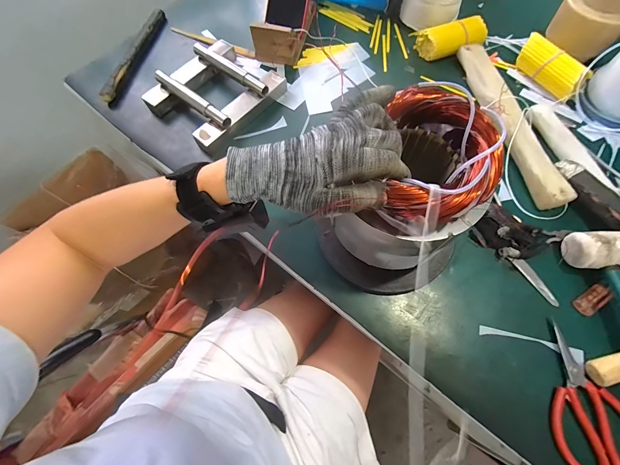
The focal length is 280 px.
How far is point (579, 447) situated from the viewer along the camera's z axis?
1.008 feet

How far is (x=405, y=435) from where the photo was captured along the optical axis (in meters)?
0.923

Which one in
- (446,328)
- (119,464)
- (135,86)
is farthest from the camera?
(135,86)

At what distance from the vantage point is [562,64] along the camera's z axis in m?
0.473

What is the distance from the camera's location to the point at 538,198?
41.0 centimetres

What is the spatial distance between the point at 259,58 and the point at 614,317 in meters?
0.688

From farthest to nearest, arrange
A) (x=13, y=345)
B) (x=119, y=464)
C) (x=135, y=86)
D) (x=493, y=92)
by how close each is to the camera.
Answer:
1. (x=135, y=86)
2. (x=493, y=92)
3. (x=119, y=464)
4. (x=13, y=345)

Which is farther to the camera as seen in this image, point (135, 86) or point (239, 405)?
point (135, 86)

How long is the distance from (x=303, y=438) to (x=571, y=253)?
0.459 m

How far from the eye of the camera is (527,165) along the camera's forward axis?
42.5cm

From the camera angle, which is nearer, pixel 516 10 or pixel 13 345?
pixel 13 345

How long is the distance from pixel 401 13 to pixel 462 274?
54.3cm

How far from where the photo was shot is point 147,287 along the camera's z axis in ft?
2.671

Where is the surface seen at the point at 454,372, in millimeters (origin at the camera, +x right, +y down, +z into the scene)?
(179, 173, 346)

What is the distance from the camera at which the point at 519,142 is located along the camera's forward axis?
432 millimetres

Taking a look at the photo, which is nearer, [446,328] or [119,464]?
[119,464]

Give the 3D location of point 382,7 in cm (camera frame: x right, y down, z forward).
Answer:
(14.8, -45.9, 57.1)

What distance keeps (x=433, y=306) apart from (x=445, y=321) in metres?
0.024

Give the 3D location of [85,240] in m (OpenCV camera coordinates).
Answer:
(-0.205, 0.007, 0.256)

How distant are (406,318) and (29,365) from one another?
0.361 meters

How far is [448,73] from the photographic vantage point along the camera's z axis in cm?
52.7

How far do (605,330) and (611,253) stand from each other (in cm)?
9.7

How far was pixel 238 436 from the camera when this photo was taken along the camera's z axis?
1.090ft
